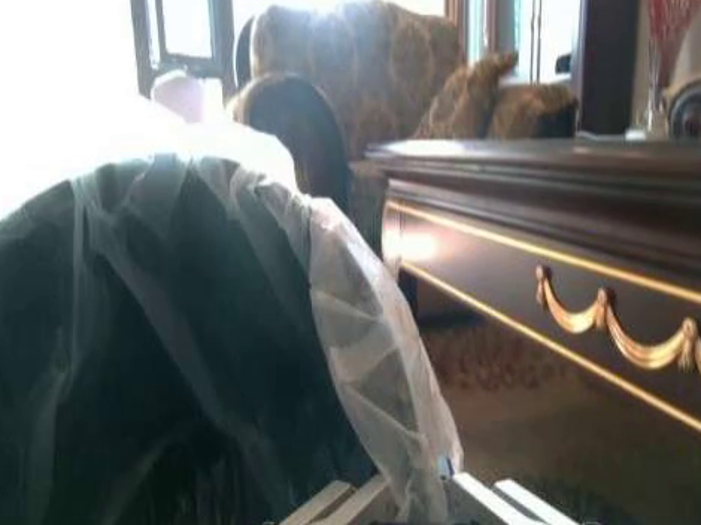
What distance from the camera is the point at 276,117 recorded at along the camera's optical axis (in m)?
1.50

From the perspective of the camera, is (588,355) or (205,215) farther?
(588,355)

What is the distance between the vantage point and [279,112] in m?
1.51

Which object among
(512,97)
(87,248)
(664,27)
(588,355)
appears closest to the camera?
(87,248)

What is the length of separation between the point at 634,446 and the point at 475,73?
1.21 metres

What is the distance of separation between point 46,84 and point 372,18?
2.70 m

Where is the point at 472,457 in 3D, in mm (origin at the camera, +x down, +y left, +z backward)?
(319, -265, -1028)

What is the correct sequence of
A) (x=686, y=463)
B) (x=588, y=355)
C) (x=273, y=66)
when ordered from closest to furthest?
(x=588, y=355)
(x=686, y=463)
(x=273, y=66)

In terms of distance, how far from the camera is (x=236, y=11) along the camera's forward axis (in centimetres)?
394.4

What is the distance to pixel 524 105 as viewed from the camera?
5.681 ft

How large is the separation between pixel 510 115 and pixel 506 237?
1.14m

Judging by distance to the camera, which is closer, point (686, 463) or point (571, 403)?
point (686, 463)

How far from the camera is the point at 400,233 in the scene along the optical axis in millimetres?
1113

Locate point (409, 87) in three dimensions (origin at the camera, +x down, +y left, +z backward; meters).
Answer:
(-0.583, -0.267, -2.215)

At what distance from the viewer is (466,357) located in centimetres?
151.5

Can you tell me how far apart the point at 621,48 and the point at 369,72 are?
158.4 centimetres

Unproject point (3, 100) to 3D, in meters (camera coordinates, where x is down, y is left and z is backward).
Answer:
(-0.814, 2.346, -3.566)

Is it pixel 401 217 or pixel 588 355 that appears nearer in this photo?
pixel 588 355

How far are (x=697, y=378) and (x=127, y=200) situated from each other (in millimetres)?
490

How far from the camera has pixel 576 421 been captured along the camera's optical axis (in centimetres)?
113.4

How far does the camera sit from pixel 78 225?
0.20 m

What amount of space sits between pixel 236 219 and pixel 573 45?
3354 millimetres

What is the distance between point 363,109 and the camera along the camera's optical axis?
214.5 centimetres
